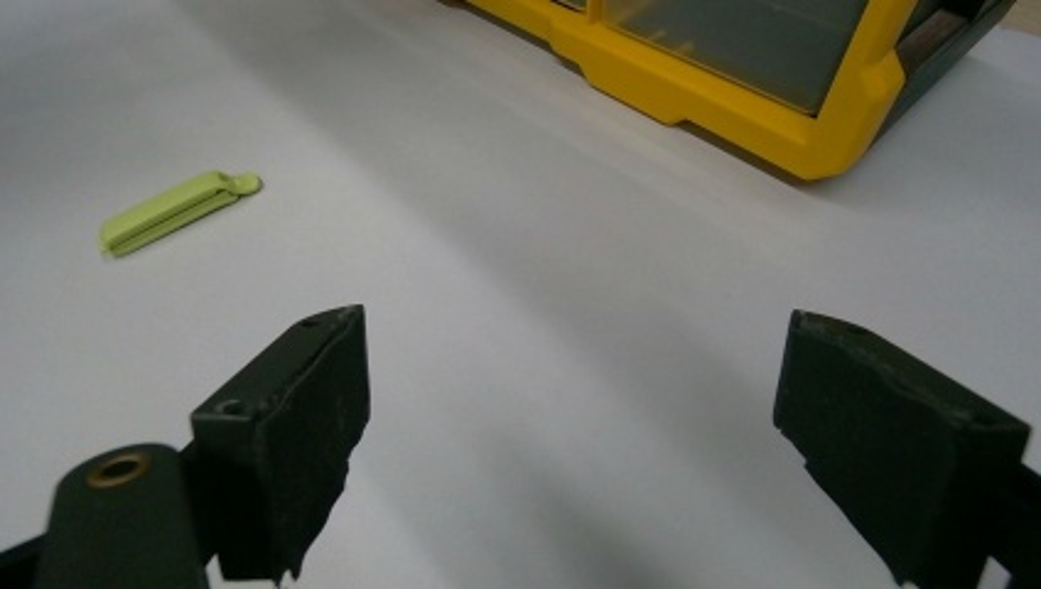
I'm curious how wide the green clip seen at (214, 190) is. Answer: 1.6 centimeters.
